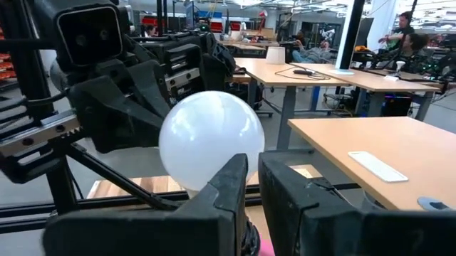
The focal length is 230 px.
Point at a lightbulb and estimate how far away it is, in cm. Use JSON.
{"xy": [211, 131], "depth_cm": 10.1}
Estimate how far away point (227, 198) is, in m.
0.064
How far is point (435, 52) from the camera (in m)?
2.706
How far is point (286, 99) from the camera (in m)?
2.100
